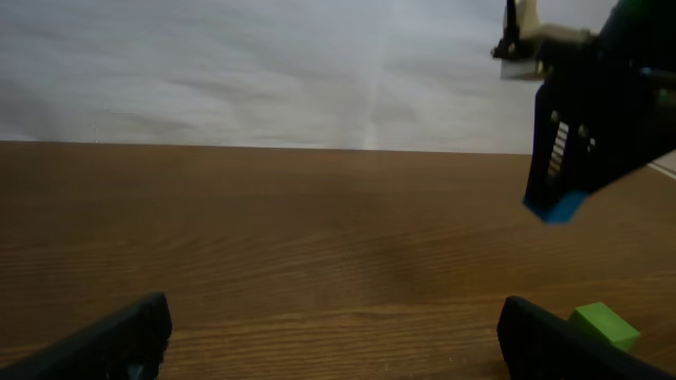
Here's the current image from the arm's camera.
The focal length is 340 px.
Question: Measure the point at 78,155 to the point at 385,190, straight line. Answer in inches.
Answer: 18.8 inches

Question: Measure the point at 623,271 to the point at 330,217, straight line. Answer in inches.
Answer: 15.4 inches

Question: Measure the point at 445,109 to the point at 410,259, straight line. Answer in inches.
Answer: 15.4 inches

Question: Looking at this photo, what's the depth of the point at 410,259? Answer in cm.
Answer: 40.8 centimetres

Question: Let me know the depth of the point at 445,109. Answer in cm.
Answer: 68.3 centimetres

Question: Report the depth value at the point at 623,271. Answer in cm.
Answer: 44.4 centimetres

